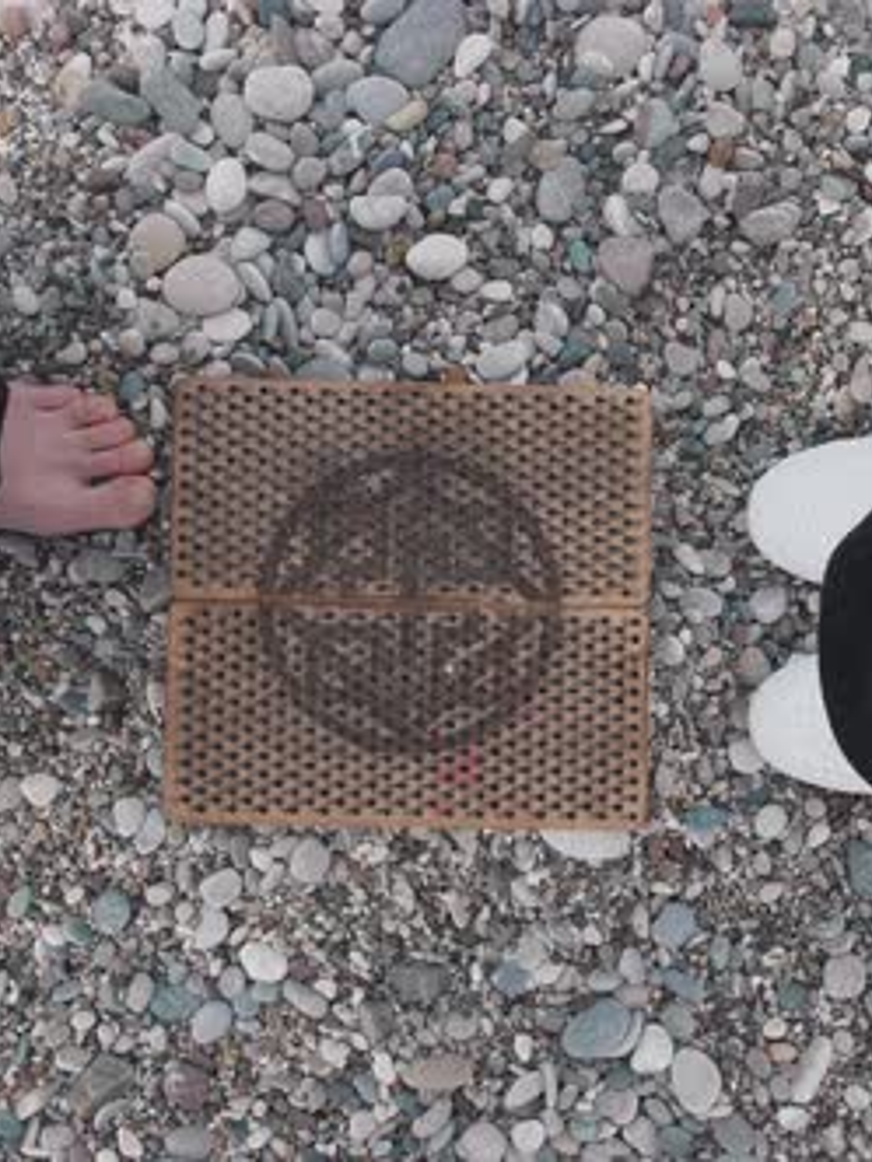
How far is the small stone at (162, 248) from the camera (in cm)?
145.2
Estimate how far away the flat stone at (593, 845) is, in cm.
140.7
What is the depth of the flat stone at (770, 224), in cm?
146.4
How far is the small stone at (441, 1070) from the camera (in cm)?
138.2
